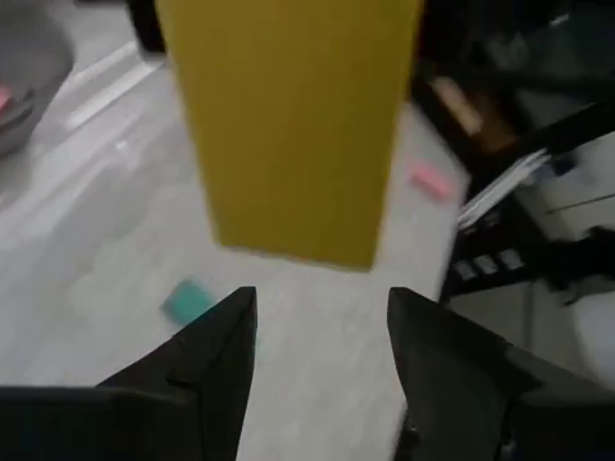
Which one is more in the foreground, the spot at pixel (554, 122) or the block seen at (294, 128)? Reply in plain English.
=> The block seen at (294, 128), I think.
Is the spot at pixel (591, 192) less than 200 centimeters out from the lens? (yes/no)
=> no
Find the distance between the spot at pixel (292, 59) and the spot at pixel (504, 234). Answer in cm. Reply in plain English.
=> About 79 centimeters apart.
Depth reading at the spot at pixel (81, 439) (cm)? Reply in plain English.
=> Roughly 4 centimeters from the viewpoint.
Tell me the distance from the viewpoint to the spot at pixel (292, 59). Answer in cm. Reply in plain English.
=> It's about 5 centimeters away.
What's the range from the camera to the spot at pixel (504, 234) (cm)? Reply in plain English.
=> Around 76 centimeters.
